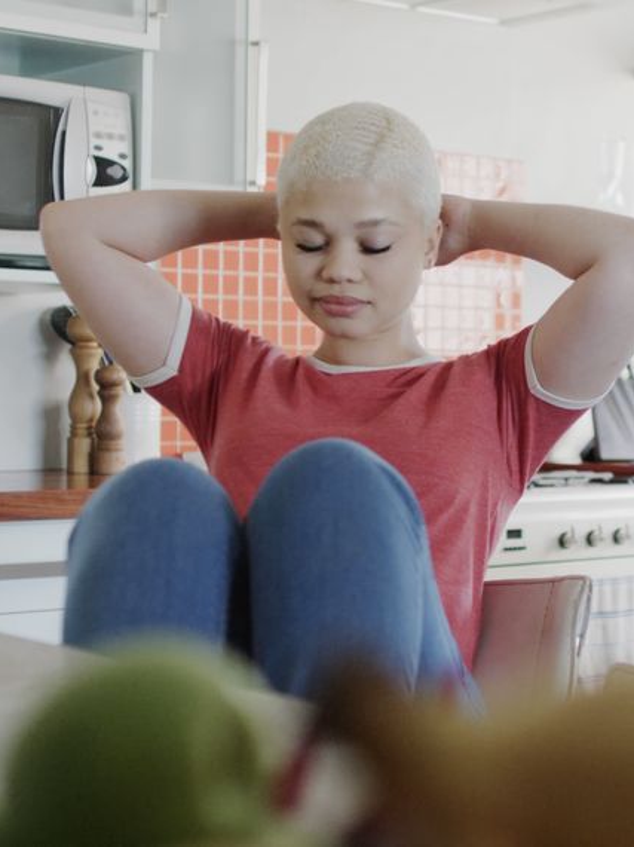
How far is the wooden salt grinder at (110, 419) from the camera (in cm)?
317.0
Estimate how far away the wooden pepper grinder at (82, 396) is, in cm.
324.6
